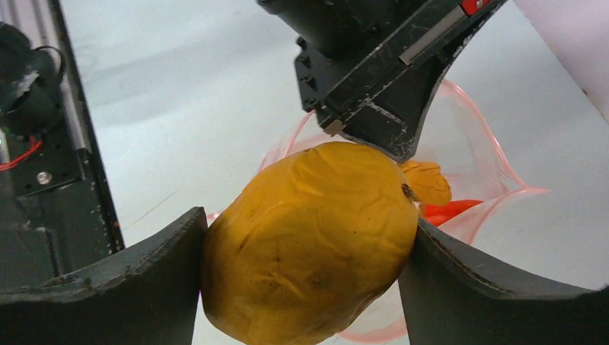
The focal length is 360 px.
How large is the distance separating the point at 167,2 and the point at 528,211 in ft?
1.972

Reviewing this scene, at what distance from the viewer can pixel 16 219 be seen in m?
0.400

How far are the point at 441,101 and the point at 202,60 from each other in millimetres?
353

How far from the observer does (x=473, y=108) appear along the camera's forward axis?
0.525 m

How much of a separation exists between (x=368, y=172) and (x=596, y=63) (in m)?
0.611

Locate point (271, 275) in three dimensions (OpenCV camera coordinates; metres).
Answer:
(-0.010, 0.030, 0.102)

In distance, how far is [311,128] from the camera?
1.596 ft

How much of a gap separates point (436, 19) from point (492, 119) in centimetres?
44.4

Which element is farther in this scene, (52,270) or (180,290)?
(52,270)

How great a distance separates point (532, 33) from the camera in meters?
0.594

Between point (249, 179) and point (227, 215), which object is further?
point (249, 179)

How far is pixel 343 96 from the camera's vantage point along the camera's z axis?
0.534ft

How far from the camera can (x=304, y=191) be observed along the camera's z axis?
104 mm

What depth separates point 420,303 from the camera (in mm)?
110

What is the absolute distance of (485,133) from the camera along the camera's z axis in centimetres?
51.3

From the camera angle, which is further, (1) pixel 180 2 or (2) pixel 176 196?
(1) pixel 180 2

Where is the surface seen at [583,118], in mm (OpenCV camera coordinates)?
(428, -83, 540)

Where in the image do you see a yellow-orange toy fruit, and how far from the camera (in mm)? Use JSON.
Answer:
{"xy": [313, 238], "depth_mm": 100}
